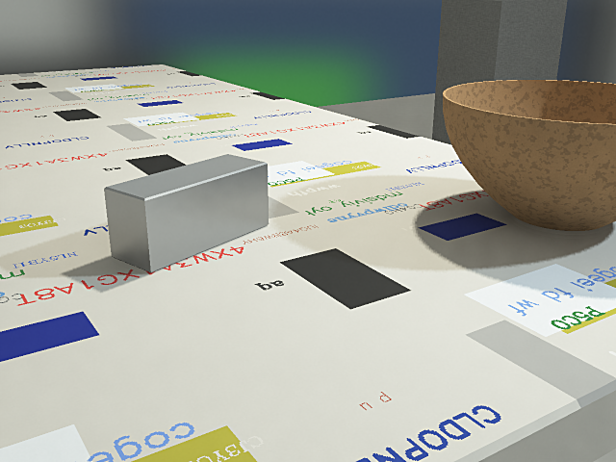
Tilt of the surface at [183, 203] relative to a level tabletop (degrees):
90 degrees
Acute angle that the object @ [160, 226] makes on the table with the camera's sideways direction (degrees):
52 degrees
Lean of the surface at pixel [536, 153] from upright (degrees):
14 degrees
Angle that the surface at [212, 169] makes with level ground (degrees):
0 degrees
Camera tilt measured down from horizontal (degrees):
21 degrees
